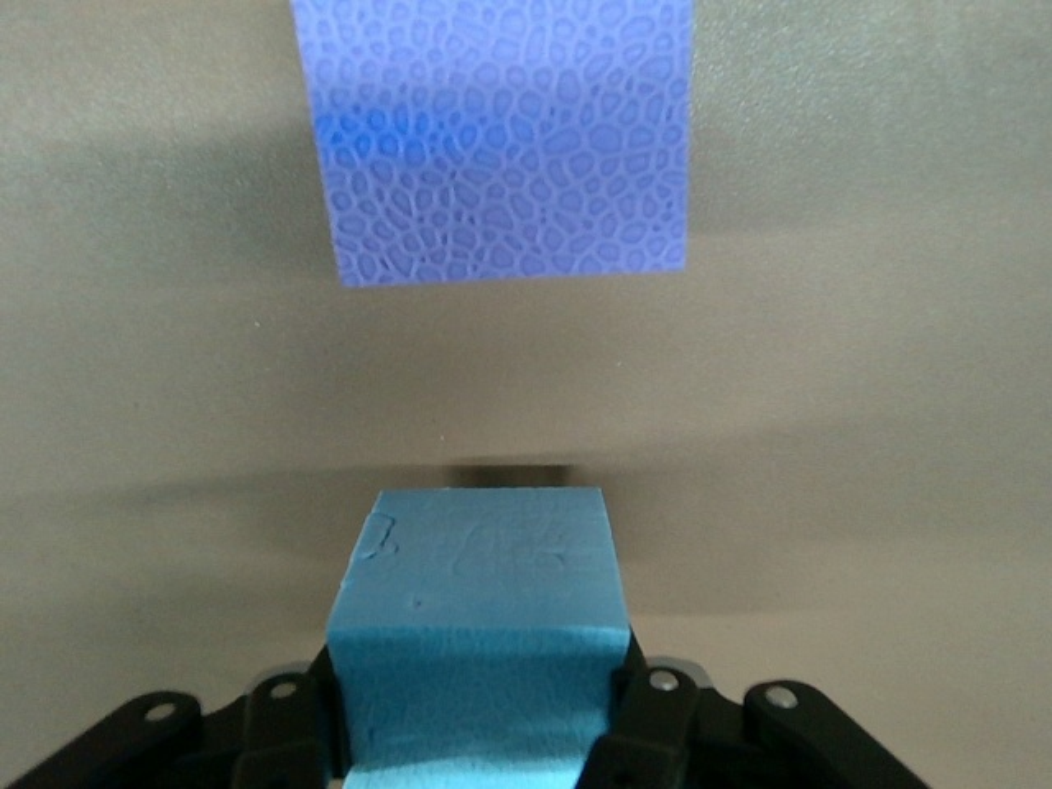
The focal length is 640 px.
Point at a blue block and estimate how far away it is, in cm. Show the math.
Pixel: (480, 633)
Opposite edges: (327, 638), (628, 638)
Size in the image = 628 - 327 = 301 px
Actual size: about 5.9 cm
Depth = focal length * actual size / size in the image = 640 * 5.9 / 301 = 12.5 cm
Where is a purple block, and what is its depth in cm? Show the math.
Pixel: (502, 138)
Opposite edges: (316, 143), (687, 143)
Size in the image = 687 - 316 = 371 px
Actual size: about 5.9 cm
Depth = focal length * actual size / size in the image = 640 * 5.9 / 371 = 10.2 cm
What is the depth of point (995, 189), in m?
0.160
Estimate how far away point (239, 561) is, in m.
0.211
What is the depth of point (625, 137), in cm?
9.9
